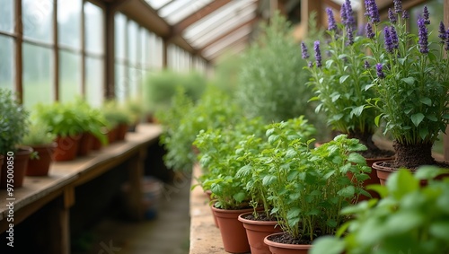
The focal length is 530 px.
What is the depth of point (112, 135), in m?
5.277
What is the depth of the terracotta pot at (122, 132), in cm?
550.4
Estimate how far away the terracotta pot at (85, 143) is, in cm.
421.9
